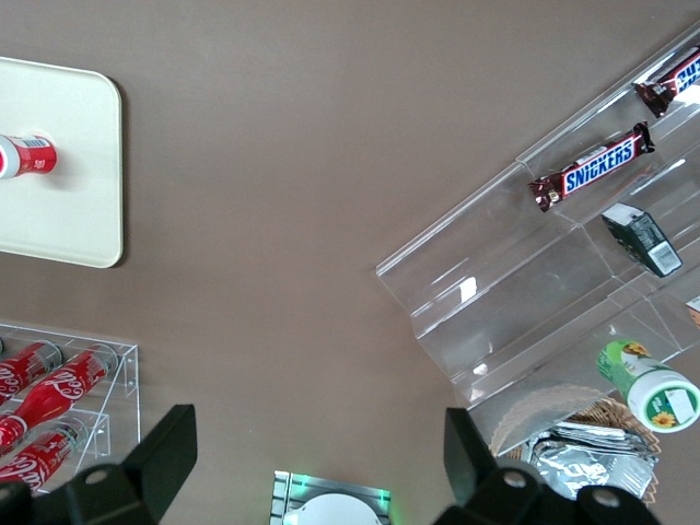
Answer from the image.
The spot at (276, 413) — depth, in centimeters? Around 68.7 cm.
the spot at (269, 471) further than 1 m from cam Nope
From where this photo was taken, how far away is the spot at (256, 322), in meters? It's about 0.638 m away.
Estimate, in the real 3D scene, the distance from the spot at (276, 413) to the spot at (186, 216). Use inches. 13.2 in
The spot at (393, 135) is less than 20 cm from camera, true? Nope
